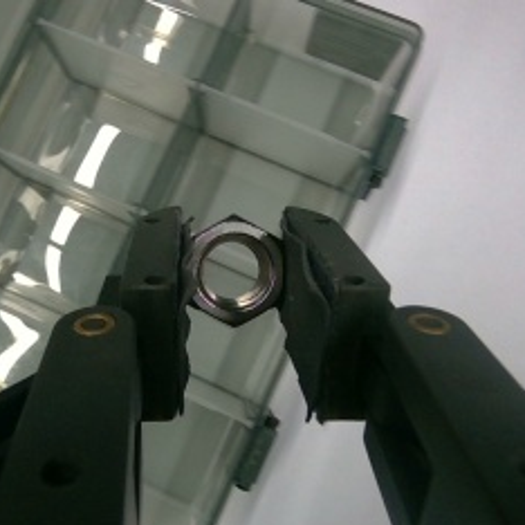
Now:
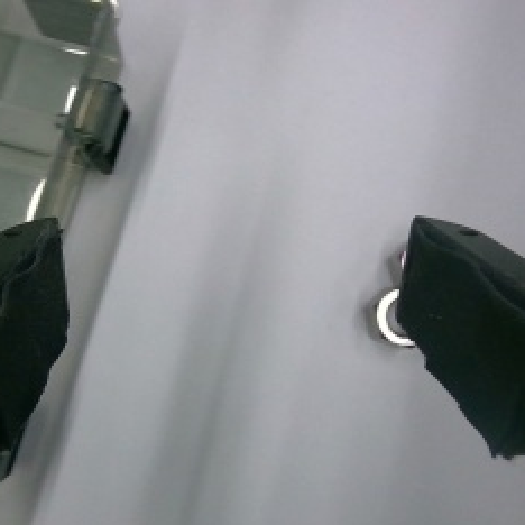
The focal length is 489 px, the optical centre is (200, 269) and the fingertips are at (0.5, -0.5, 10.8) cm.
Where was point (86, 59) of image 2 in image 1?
[379, 93]
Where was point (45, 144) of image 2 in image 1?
[331, 173]
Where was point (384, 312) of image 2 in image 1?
out of view
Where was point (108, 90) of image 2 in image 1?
[400, 127]
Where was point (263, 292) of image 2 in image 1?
[496, 333]
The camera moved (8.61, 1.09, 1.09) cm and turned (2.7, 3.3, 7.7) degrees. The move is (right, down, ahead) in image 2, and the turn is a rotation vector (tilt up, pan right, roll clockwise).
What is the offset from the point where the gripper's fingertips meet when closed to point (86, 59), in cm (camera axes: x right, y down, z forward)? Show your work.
Same point in image 1: (379, 93)
Lens distortion: small
With the camera's turn undone = (379, 93) rotated by (-2.7, -3.3, -7.7) degrees = (323, 102)
Shift in x = 323 - 86 = 237 px
Pixels from centre = 323 - 200 = 123 px
Depth = (focal length * move right - pixels from centre * move ahead) / shift = (489 * 8.61 - 123 * 1.09) / 237 = (4210.29 - 134.07) / 237 = 4076.22 / 237 = 17.2 cm
Right of the camera = (x - centre x) * depth / focal length = (86 - 200) * 17.2 / 489 = -4.0 cm
Down from the camera = (y - centre y) * depth / focal length = (59 - 269) * 17.2 / 489 = -7.4 cm
From the fingertips = (right, down, depth) - fingertips = (-4.0, -7.4, 17.2) - (0.5, -0.5, 10.8) = (-4.5, -6.9, 6.4) cm
Would closing now pinch that exact spot? no
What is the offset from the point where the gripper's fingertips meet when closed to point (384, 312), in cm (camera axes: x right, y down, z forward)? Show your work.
Same point in image 1: out of view, so can't triangulate
Depth by eye: about 18.4 cm
Right of the camera = (x - centre x) * depth / focal length = (384 - 200) * 18.4 / 489 = 6.9 cm
Down from the camera = (y - centre y) * depth / focal length = (312 - 269) * 18.4 / 489 = 1.6 cm
From the fingertips = (right, down, depth) - fingertips = (6.9, 1.6, 18.4) - (0.5, -0.5, 10.8) = (6.4, 2.1, 7.6) cm
Would closing now pinch that exact spot? no
